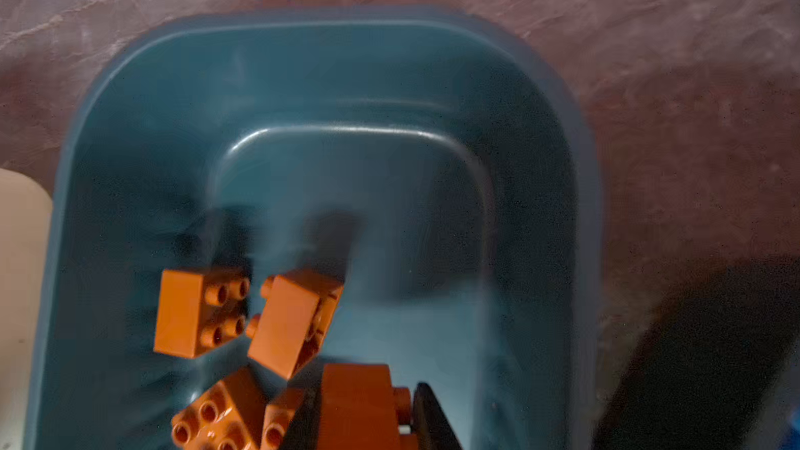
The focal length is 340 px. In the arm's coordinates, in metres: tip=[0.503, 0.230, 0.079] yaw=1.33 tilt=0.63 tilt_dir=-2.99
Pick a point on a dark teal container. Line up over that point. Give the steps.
Dark teal container: at (313, 21)
Spot straight below the gripper: (358, 407)
Gap right in the image ≈ -0.011 m
Gap up in the image ≈ 0.101 m
Image right, in the arm's axes = (cos(yaw), sin(yaw)) = (cos(1.33), sin(1.33)) = (0.238, 0.971)
Image up, in the arm's axes = (-sin(yaw), cos(yaw)) = (-0.971, 0.238)
Move = gap right × image right + gap up × image up = -0.011 × (0.238, 0.971) + 0.101 × (-0.971, 0.238) = (-0.101, 0.013) m
Goal = tip + move = (0.503, 0.230) + (-0.101, 0.013) = (0.402, 0.243) m
Distance to move = √((-0.101)² + 0.013²) = 0.102 m
Lined up before moving (within 0.02 m)? 0.102 ≥ 0.02, so no
